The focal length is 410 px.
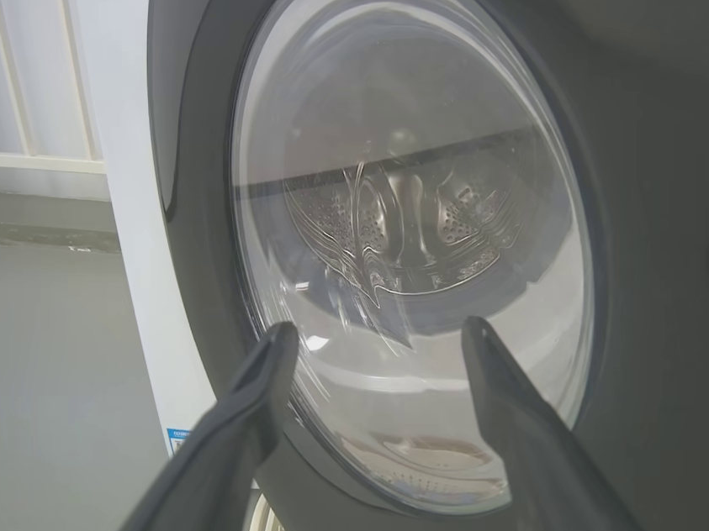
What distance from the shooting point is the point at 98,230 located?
1.212 metres

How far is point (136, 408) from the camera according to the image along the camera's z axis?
0.734 m

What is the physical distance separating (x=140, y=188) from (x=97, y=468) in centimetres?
46.8

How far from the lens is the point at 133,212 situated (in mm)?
410

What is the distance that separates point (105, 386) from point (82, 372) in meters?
0.068

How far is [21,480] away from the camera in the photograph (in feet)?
1.979

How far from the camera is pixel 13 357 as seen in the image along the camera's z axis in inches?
32.58

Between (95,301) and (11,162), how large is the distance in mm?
552

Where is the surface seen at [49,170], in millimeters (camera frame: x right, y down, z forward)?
(-900, -280, 1265)

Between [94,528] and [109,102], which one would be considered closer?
[109,102]

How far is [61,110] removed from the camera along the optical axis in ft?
3.705

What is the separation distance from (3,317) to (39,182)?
53.9 centimetres

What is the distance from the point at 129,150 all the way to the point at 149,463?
0.483m

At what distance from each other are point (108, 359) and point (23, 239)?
601mm

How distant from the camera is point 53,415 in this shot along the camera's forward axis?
2.332 ft

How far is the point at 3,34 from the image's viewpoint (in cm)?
102.6

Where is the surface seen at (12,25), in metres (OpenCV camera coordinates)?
(-0.835, -0.586, 1.019)

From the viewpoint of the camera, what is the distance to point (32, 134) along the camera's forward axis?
1.165 meters

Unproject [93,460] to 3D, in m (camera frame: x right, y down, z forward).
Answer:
(-0.387, 0.290, 0.639)
